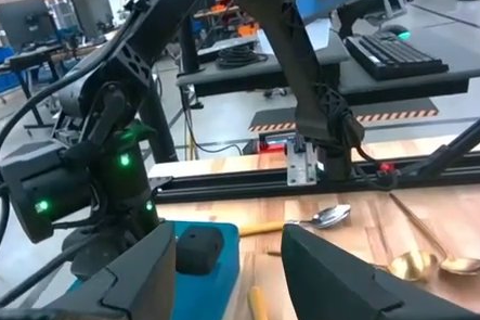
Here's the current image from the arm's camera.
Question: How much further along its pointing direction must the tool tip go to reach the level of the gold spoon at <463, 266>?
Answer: The gold spoon at <463, 266> is 24.5 centimeters ahead.

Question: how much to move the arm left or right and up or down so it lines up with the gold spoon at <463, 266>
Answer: 29.4 centimeters to the right and 17.8 centimeters down should do it.

